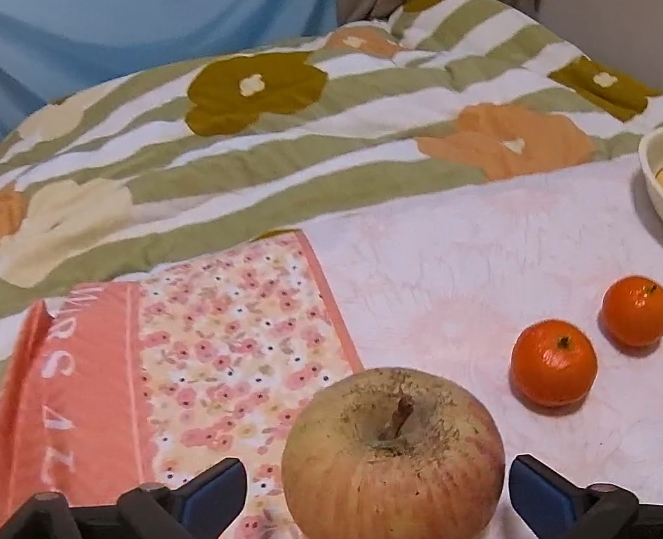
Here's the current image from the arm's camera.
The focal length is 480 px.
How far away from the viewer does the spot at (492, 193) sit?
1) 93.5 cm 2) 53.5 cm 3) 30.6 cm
3) 30.6 cm
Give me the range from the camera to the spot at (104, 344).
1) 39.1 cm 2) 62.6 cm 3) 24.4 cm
3) 24.4 cm
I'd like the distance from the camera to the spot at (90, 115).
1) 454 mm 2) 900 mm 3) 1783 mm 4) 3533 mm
2) 900 mm
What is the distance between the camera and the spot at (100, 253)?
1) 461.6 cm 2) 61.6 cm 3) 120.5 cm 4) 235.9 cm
2) 61.6 cm
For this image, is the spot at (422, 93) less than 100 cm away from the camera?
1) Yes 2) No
1) Yes
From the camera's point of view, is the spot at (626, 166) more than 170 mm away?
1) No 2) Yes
2) Yes
